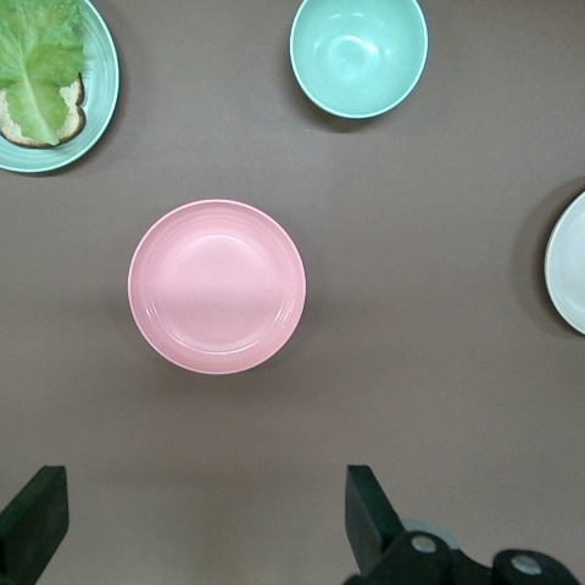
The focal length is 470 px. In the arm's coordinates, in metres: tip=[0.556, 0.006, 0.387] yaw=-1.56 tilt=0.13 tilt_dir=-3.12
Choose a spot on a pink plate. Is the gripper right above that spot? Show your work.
Pink plate: pixel (216, 274)
Spot straight below the gripper: (228, 278)
Offset right in the picture ≈ -0.014 m
Offset up in the picture ≈ 0.004 m
Picture right, in the arm's axes = (cos(yaw), sin(yaw)) = (cos(-1.56), sin(-1.56)) = (0.011, -1.000)
Picture up, in the arm's axes = (-sin(yaw), cos(yaw)) = (1.000, 0.011)
Move = offset right * picture right + offset up * picture up = -0.014 * (0.011, -1.000) + 0.004 * (1.000, 0.011) = (0.004, 0.014) m
Goal = tip + move = (0.556, 0.006) + (0.004, 0.014) = (0.560, 0.020) m
Distance to move = sqrt(0.004^2 + 0.014^2) = 0.015 m
Lined up (within 0.02 m)? 0.015 < 0.02, so yes
